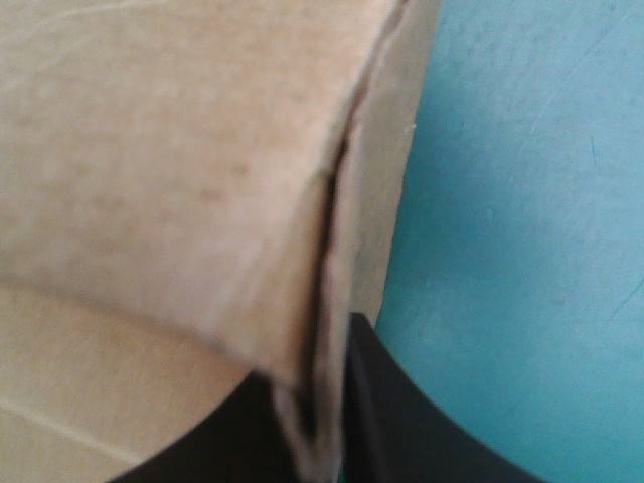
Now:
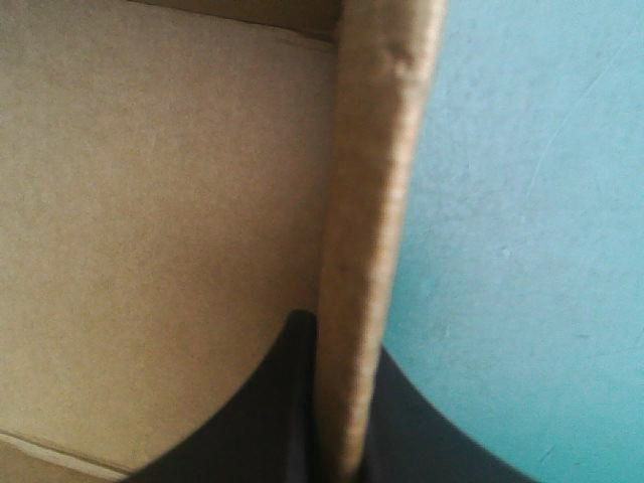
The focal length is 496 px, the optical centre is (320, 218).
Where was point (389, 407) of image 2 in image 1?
on the gripper
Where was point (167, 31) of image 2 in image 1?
out of view
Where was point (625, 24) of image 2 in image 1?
out of view
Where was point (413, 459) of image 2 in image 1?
on the gripper
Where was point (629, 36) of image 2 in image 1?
out of view
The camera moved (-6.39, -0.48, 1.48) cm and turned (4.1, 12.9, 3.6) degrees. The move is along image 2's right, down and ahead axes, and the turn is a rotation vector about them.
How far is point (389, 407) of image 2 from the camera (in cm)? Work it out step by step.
Match in image 1: it moves with the camera, so can't triangulate
Depth by eye ~ 7.9 cm
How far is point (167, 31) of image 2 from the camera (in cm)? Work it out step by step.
Match in image 1: out of view, so can't triangulate
Depth by eye ~ 16.6 cm
